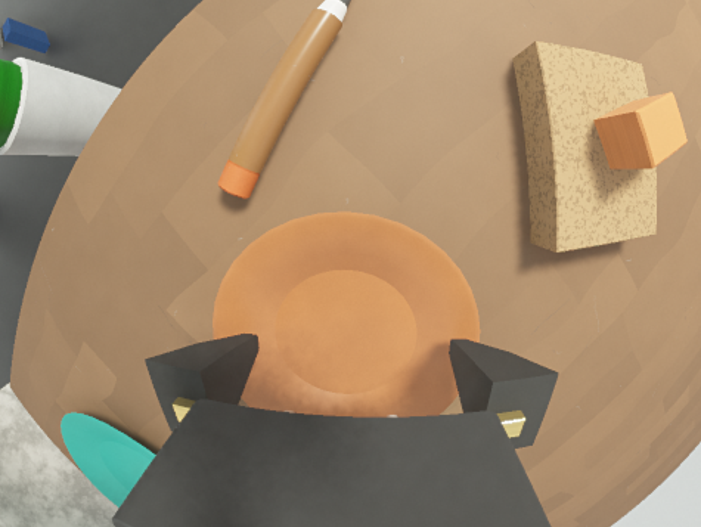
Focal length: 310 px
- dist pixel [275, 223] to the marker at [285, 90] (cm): 7.0
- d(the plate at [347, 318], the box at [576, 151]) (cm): 15.4
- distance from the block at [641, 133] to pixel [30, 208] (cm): 229.8
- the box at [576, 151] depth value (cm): 12.2
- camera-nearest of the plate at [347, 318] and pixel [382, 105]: pixel [382, 105]
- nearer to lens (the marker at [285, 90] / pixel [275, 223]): marker at [285, 90]
